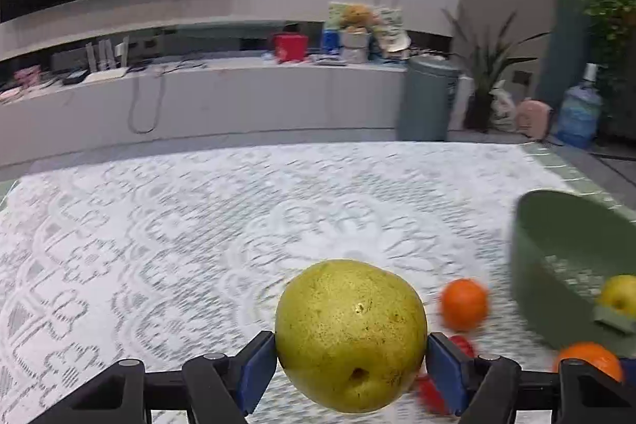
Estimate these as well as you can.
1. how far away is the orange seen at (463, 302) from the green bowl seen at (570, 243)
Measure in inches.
7.5 in
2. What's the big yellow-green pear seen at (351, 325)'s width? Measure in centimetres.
5.5 cm
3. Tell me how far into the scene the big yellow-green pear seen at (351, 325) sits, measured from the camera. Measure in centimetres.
12.3 cm
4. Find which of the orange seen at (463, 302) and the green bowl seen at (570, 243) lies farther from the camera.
the green bowl
